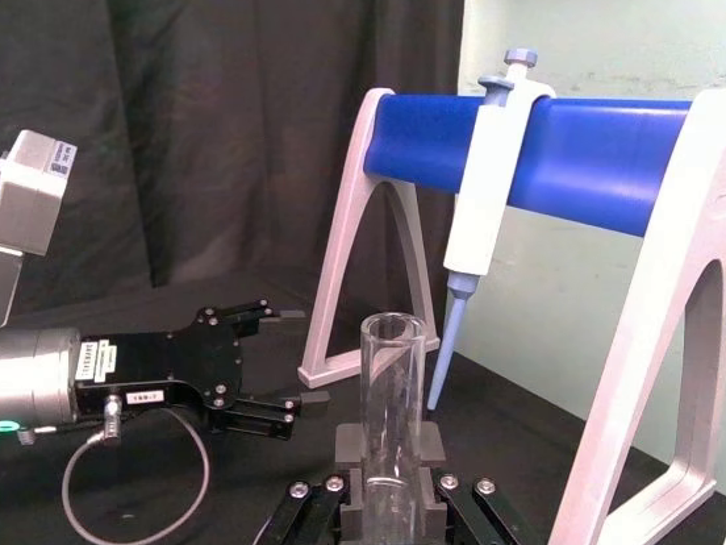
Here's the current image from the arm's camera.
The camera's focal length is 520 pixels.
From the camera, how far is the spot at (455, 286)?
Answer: 33.5 centimetres
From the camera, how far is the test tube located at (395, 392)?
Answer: 13.7 centimetres
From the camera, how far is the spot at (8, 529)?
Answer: 33.5 centimetres
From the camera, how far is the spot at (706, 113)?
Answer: 24.0 centimetres
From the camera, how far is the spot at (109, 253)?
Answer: 68.9 centimetres
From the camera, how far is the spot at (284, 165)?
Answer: 78.4 centimetres
